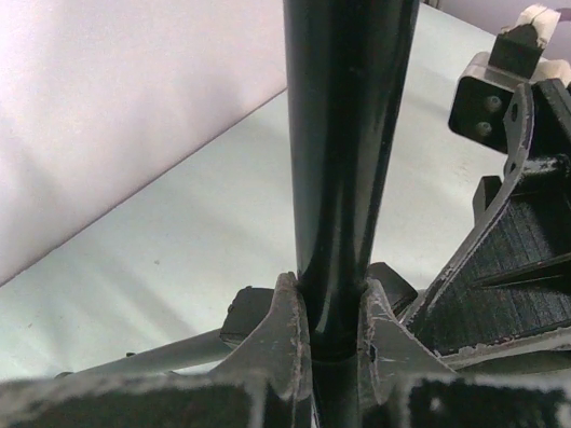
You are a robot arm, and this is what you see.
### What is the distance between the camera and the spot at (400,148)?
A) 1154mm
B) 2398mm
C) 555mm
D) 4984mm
C)

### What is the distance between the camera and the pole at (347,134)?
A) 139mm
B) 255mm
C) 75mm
C)

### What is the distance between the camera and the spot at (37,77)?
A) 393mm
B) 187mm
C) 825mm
A)

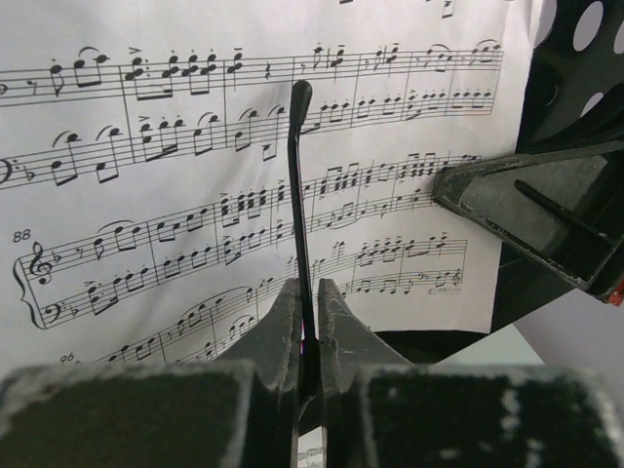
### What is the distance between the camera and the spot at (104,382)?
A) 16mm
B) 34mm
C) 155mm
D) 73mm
B)

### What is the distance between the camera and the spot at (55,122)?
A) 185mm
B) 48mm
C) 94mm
C)

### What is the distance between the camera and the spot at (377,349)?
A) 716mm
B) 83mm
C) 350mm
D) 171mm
B)

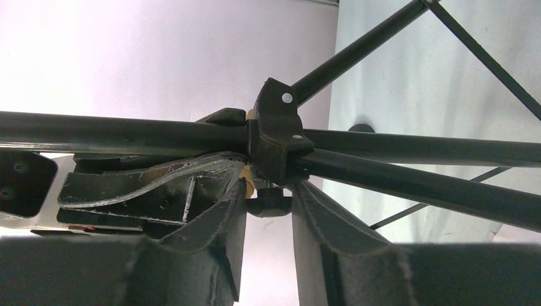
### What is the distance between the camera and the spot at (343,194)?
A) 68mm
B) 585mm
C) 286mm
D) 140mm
B)

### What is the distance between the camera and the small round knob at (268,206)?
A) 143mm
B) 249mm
A)

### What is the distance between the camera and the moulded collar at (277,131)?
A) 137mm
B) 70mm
A)

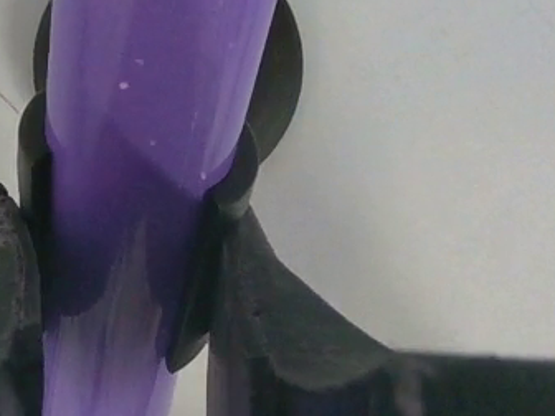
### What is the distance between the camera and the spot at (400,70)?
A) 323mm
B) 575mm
A)

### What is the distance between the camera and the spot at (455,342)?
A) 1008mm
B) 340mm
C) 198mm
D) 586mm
B)

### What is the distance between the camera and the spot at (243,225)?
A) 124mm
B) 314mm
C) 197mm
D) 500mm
A)

